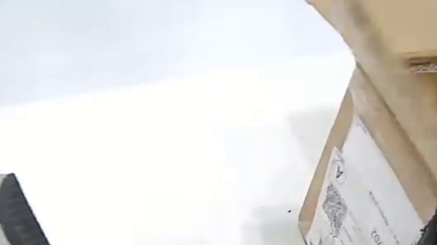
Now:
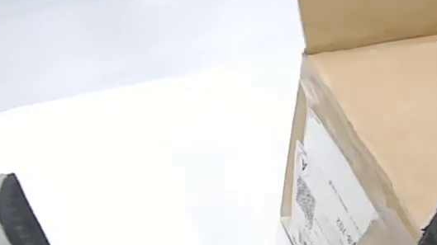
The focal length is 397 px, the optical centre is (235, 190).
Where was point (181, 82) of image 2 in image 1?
[173, 85]
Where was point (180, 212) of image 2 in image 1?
[176, 226]
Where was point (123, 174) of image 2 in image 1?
[114, 184]
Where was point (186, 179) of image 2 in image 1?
[181, 190]
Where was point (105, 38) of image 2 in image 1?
[80, 27]
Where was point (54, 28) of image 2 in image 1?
[27, 14]
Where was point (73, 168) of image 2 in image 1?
[60, 177]
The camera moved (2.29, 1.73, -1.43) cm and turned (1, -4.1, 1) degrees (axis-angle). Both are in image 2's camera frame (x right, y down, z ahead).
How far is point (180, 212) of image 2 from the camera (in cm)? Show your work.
Same point in image 1: (176, 226)
Lens distortion: small
Without the rotation = (176, 226) rotated by (-1, 4.1, -1) degrees = (205, 233)
Parallax in x = 205 − 180 = 25 px
Pixels from centre = 205 − 235 = -30 px
Depth = (focal length × move right − pixels from centre × move ahead) / parallax = (397 × 2.29 − (-30) × (-1.43)) / 25 = (909.13 − 42.9) / 25 = 866.23 / 25 = 34.6 cm
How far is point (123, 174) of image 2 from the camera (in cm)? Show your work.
Same point in image 1: (114, 184)
Lens distortion: small
Without the rotation = (114, 184) rotated by (-1, 4.1, -1) degrees = (144, 193)
Parallax in x = 144 − 123 = 21 px
Pixels from centre = 144 − 235 = -91 px
Depth = (focal length × move right − pixels from centre × move ahead) / parallax = (397 × 2.29 − (-91) × (-1.43)) / 21 = (909.13 − 130.13) / 21 = 779 / 21 = 37.1 cm
